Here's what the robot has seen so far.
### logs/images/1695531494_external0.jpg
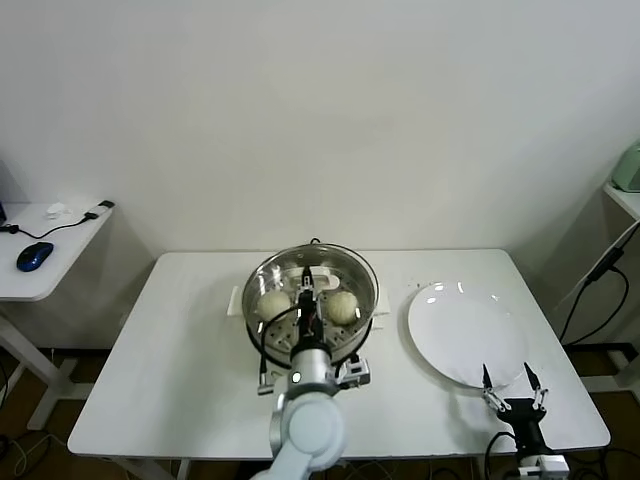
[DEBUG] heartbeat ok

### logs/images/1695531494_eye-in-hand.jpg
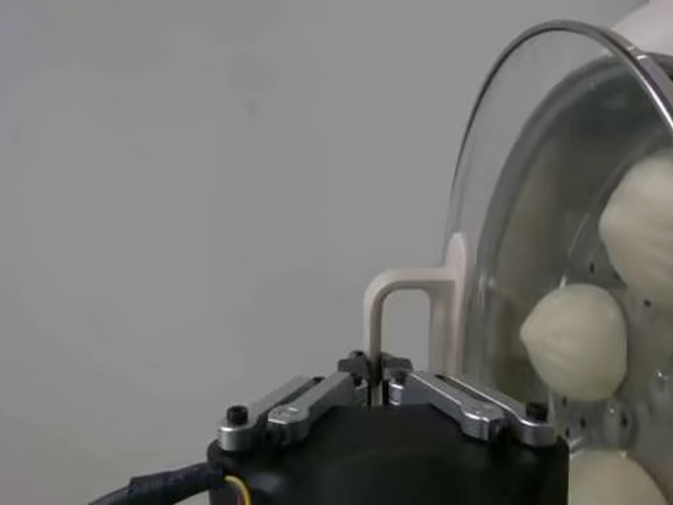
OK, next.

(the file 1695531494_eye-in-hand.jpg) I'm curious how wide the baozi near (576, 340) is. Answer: About 6.0 cm.
